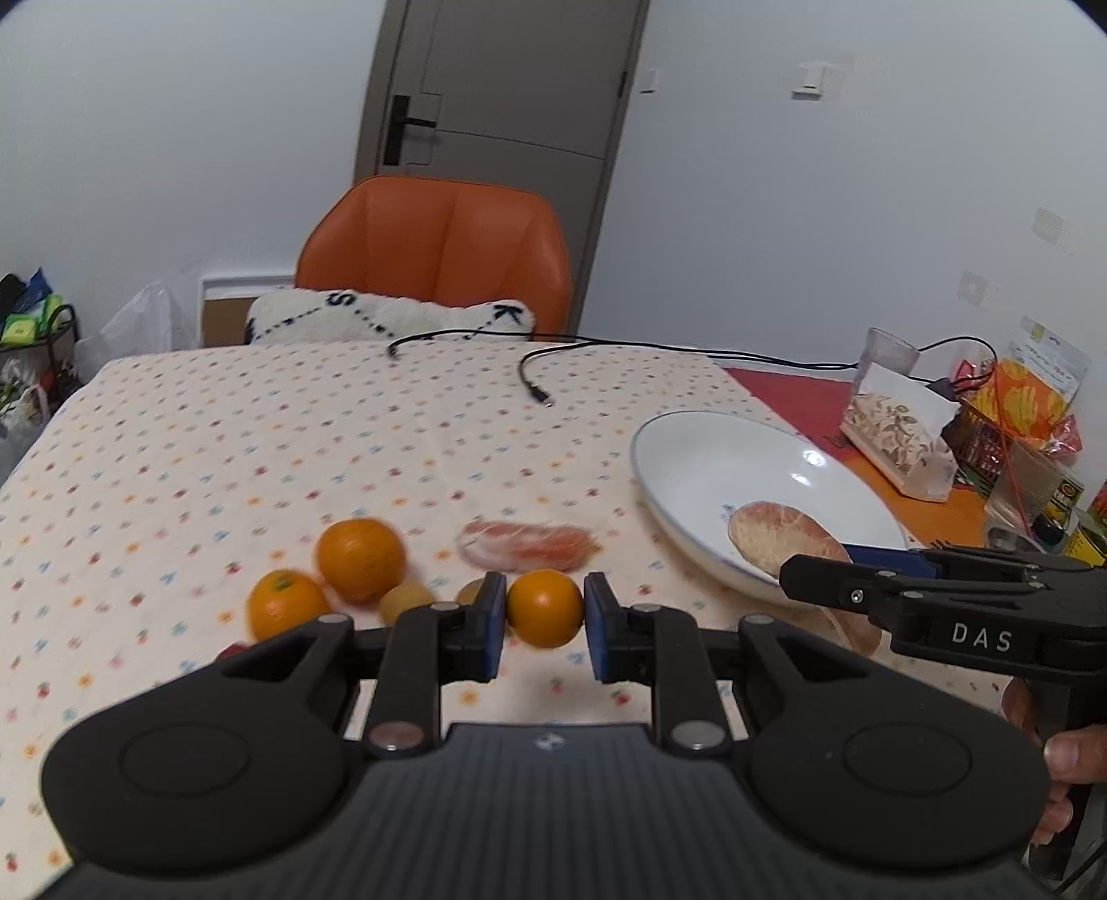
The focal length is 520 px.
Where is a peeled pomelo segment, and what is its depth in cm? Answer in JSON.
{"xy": [486, 545], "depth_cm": 26.1}
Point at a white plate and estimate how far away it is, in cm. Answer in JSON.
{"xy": [705, 464], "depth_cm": 38.0}
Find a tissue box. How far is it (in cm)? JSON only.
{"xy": [917, 460], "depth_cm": 42.3}
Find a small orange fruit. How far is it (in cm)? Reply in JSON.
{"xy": [359, 554], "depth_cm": 21.2}
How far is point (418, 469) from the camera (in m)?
0.330
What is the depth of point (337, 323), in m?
0.734
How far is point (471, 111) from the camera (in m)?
1.370
